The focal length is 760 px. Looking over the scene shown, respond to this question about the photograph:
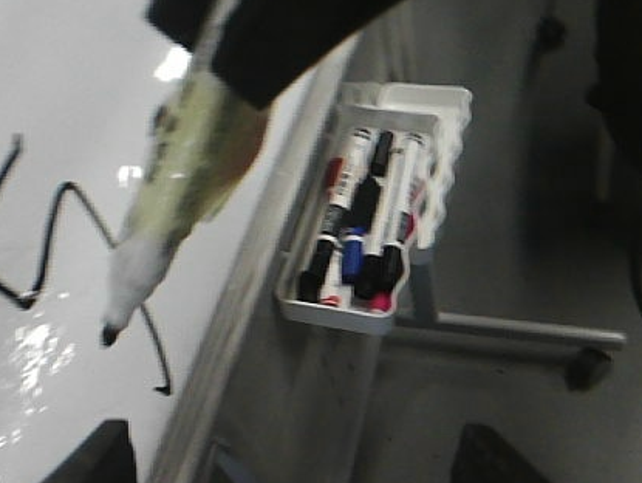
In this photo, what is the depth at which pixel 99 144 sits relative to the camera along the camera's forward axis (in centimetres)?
34.6

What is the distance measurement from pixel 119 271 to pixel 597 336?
3.567 feet

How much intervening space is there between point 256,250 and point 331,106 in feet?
0.360

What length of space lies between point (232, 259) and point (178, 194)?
0.191 m

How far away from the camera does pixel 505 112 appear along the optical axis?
1.538 meters

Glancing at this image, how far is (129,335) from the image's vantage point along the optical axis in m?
0.324

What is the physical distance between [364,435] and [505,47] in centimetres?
91.5

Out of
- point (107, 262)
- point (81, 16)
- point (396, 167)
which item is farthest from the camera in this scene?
point (396, 167)

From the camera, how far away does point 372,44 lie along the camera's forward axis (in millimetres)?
717

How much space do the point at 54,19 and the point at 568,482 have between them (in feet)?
3.191

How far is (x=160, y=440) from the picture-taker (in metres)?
0.316

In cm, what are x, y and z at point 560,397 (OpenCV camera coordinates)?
(36.0, 23.4, 116.3)

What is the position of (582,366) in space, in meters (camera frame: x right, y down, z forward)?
(0.400, 0.191, 1.187)

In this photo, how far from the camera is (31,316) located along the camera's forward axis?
0.302 meters

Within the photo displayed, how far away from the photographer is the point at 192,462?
31.6 cm

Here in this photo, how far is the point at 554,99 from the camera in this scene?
1.533 meters

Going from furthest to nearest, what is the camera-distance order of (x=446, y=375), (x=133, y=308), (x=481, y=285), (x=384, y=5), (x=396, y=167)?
(x=481, y=285) → (x=446, y=375) → (x=396, y=167) → (x=133, y=308) → (x=384, y=5)

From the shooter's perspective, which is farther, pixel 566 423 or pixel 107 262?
pixel 566 423

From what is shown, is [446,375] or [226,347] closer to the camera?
[226,347]

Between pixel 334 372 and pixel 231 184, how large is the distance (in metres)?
0.529

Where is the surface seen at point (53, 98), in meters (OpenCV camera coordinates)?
(-0.120, -0.064, 0.340)

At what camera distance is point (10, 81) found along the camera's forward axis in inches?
12.99

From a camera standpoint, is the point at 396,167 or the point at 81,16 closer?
the point at 81,16
